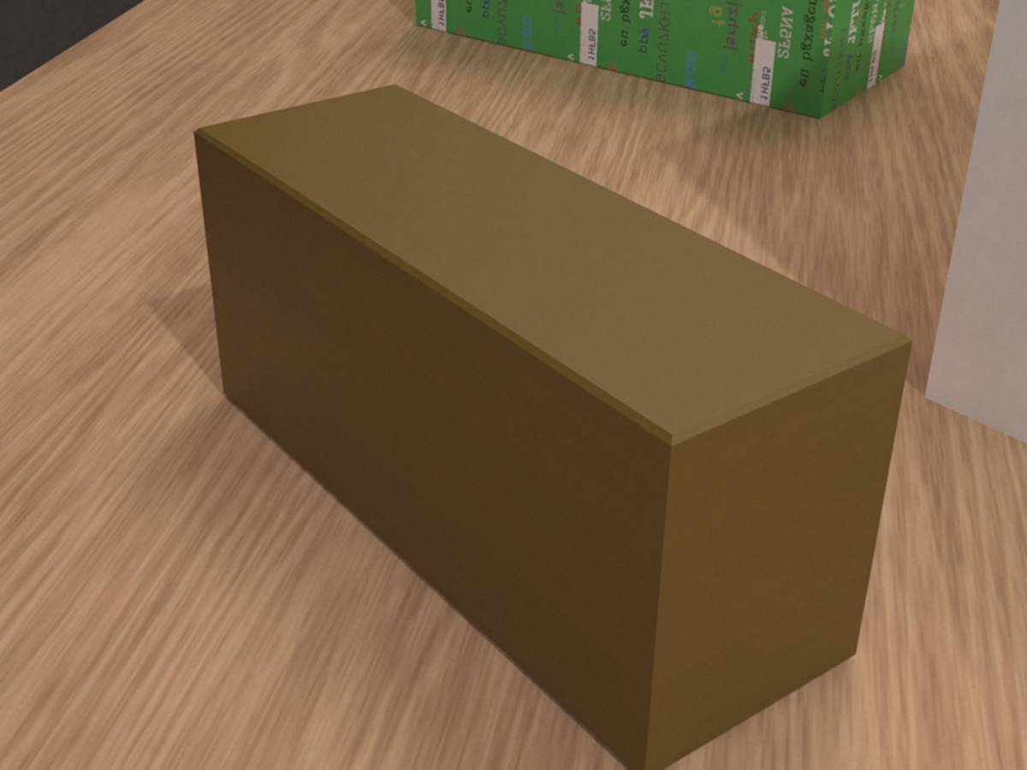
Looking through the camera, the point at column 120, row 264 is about 0.353 metres away.
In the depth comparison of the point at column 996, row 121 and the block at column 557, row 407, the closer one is the block at column 557, row 407.
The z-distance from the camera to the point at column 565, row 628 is 0.209 metres.
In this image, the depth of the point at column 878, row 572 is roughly 0.248 metres.
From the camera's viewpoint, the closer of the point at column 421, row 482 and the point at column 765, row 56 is the point at column 421, row 482.
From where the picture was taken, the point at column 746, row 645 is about 0.206 metres away.
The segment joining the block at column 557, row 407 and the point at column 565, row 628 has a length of 0.038 metres.
